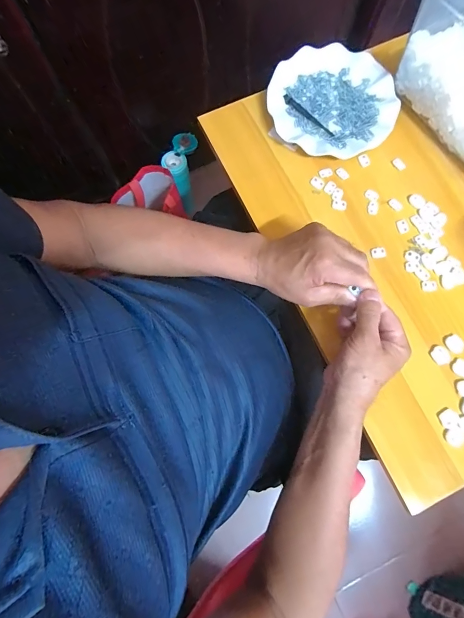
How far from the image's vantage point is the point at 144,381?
26.7 cm

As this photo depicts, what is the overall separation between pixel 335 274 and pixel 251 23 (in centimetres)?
61.8

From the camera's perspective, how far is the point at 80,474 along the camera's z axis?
0.635ft

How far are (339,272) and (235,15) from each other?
60.2 centimetres

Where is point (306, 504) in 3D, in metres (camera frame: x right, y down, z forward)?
(0.074, 0.194, 0.326)

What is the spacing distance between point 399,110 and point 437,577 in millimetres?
996

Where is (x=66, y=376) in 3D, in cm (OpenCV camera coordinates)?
(-11.0, 4.5, 21.8)

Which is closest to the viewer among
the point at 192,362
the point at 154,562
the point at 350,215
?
the point at 154,562

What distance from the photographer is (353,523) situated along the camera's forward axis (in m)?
0.95

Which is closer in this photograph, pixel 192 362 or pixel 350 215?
pixel 192 362

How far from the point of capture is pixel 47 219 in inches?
12.79

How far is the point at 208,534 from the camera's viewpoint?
317mm

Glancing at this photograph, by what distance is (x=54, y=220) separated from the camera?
1.105 ft

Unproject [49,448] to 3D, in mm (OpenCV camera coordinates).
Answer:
(-102, 78, 184)

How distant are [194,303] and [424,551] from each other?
90.1 centimetres

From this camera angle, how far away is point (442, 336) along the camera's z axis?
42.3 centimetres

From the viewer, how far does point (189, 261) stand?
0.39 metres

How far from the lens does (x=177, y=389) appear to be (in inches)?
11.47

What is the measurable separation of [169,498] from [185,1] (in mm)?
744

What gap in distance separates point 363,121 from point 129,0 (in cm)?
43.5

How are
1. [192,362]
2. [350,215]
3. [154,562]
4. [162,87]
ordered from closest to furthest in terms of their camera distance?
[154,562], [192,362], [350,215], [162,87]

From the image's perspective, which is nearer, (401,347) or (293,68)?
(401,347)

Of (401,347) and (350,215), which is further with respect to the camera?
(350,215)
